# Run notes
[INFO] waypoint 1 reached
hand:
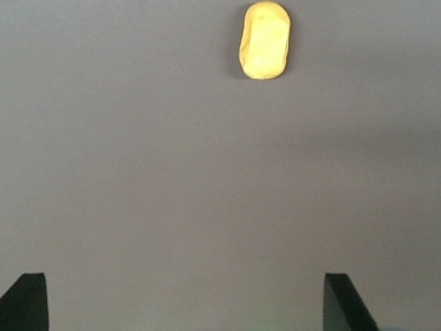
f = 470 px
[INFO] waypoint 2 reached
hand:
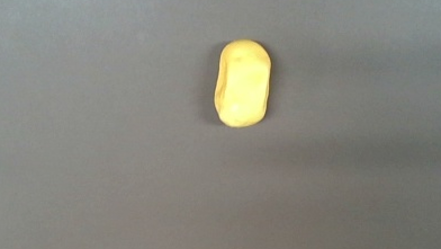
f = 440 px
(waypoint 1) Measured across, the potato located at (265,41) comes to 5.6 centimeters.
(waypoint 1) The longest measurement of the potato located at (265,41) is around 9.1 centimeters.
